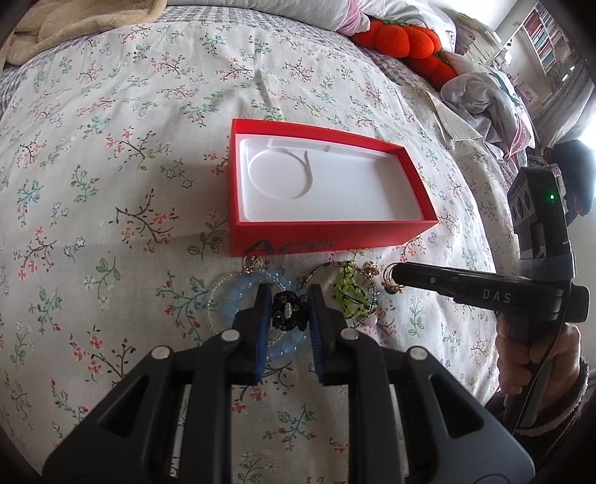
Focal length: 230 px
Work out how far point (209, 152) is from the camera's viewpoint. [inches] around 7.9 inches
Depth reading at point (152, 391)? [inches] around 1.8 inches
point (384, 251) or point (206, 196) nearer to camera point (206, 196)
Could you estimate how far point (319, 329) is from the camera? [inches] around 3.2 inches
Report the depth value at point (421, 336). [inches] around 7.4 inches
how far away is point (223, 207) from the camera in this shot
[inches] around 7.5 inches
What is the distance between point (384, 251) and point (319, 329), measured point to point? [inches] around 6.5 inches
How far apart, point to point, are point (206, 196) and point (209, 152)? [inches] around 1.9 inches
